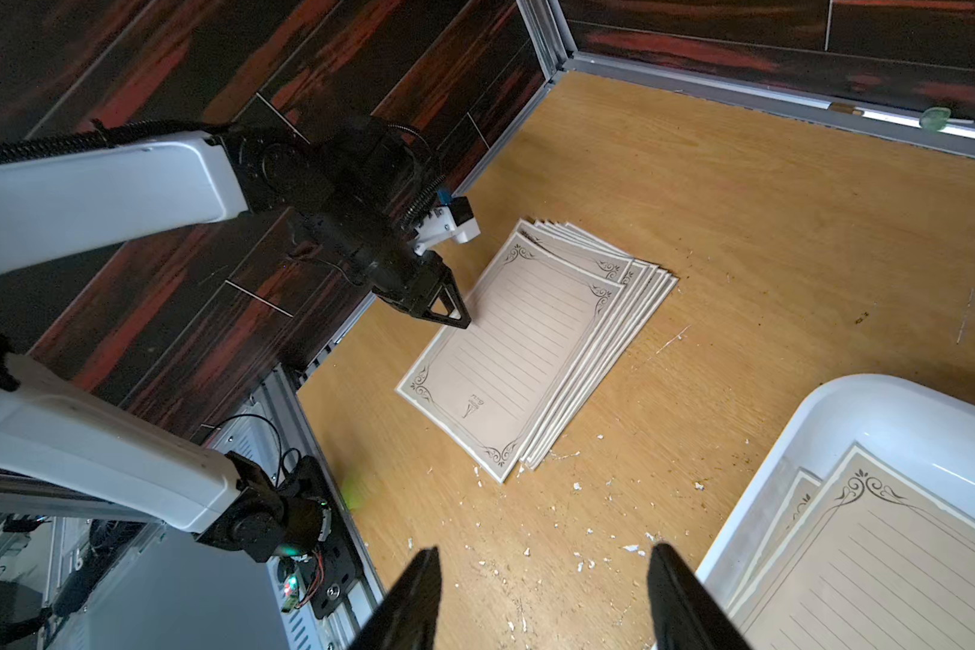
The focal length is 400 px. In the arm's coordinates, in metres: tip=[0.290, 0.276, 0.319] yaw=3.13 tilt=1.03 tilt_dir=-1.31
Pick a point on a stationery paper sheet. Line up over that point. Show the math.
Stationery paper sheet: pixel (484, 380)
Spot straight below the gripper: (683, 578)
Error right in the image ≈ -0.207 m
Error up in the image ≈ 0.203 m
Image right, in the arm's axes = (cos(yaw), sin(yaw)) = (cos(3.13), sin(3.13)) = (-1.000, 0.012)
Image up, in the arm's axes = (-sin(yaw), cos(yaw)) = (-0.012, -1.000)
Move = error right * image right + error up * image up = -0.207 * (-1.000, 0.012) + 0.203 * (-0.012, -1.000) = (0.205, -0.205) m
Goal = tip + move = (0.290, 0.276) + (0.205, -0.205) = (0.495, 0.071) m
Length of the move = sqrt(0.205^2 + (-0.205)^2) = 0.290 m
Lined up already (within 0.02 m)? 0.290 >= 0.02, so no
